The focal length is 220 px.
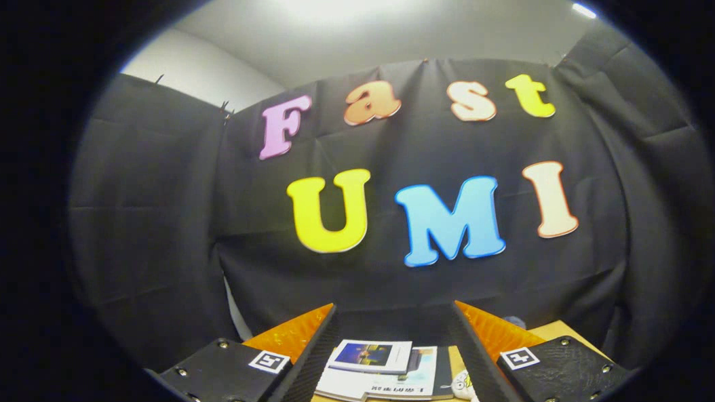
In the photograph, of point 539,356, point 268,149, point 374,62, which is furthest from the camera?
point 374,62

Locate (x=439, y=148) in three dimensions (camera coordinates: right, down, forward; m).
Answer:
(0.298, -0.231, 0.775)

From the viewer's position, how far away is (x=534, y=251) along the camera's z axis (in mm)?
579

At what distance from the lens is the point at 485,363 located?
0.182 ft

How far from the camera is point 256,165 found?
1.060 metres

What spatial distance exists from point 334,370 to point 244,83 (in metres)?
2.474

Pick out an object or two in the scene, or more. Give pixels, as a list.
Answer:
- white room wall [197, 69]
- black cloth wall [156, 239]

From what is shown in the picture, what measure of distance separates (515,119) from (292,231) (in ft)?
3.525

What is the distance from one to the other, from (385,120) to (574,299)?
1.162 m

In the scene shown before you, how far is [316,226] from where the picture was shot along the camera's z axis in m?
0.867

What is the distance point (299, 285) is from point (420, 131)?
0.863 meters

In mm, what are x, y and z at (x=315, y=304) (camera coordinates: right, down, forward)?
(-187, 475, 814)

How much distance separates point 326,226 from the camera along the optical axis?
0.857 meters

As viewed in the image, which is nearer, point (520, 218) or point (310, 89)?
point (520, 218)

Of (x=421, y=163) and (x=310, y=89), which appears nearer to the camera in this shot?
(x=421, y=163)

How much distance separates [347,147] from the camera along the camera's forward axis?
906mm

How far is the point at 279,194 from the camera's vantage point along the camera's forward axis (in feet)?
3.163

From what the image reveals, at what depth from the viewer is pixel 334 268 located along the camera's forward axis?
816mm
